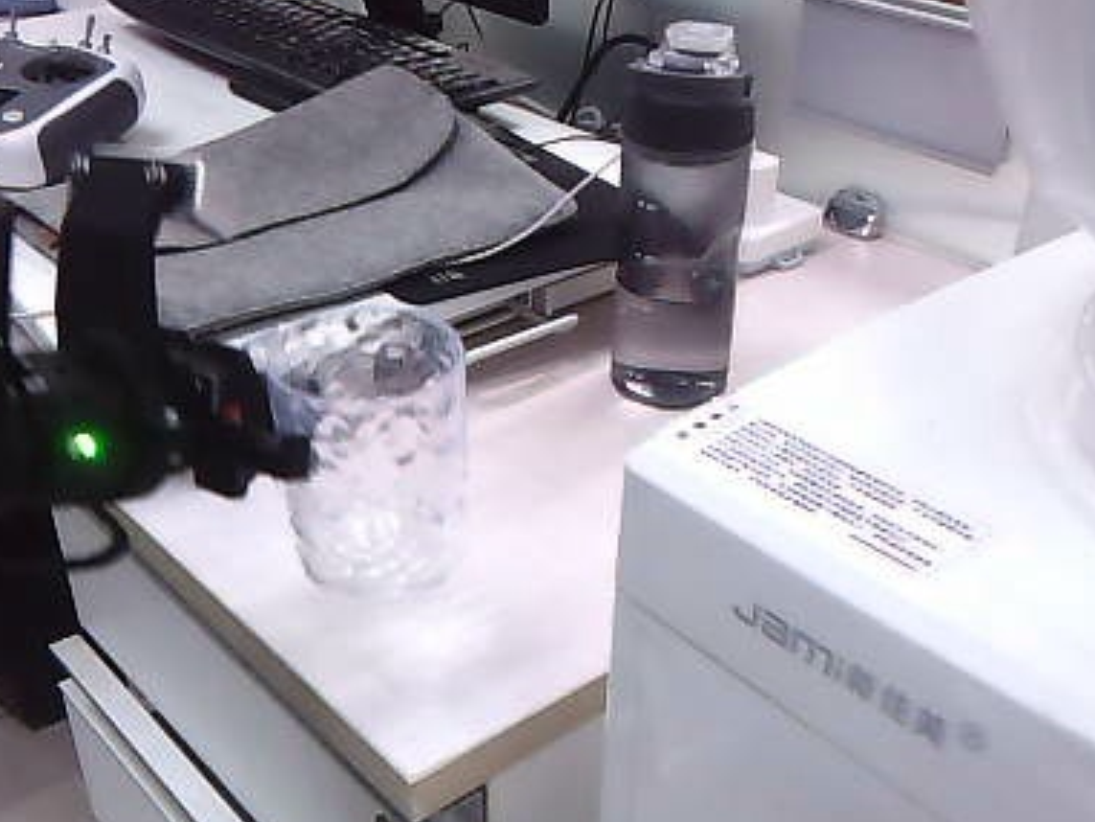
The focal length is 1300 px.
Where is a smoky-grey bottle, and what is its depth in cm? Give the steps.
Location: (688, 130)
Edge pixels: (667, 406), (696, 25)
Size in the image = √((696 − 667)² + (406 − 25)²) = 382 px
Physical size ≈ 20.7 cm
Depth = focal length × physical size ÷ size in the image = 1300 × 20.7 ÷ 382 = 70.4 cm
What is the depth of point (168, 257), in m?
0.746
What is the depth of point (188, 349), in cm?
49.9
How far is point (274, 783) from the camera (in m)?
0.692
